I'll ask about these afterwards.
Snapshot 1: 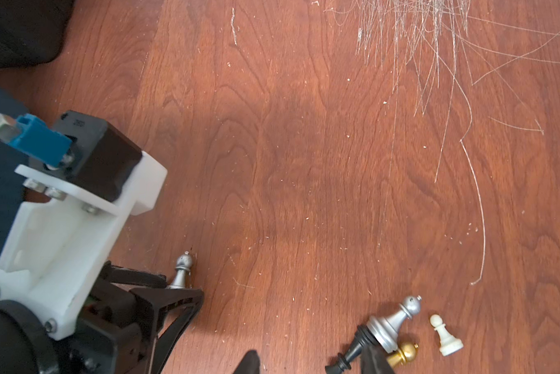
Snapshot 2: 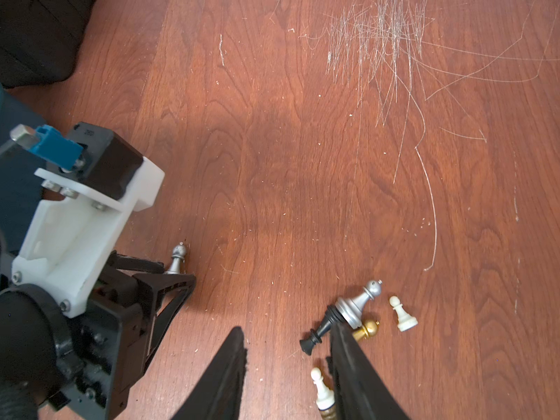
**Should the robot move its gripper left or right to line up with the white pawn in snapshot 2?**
right

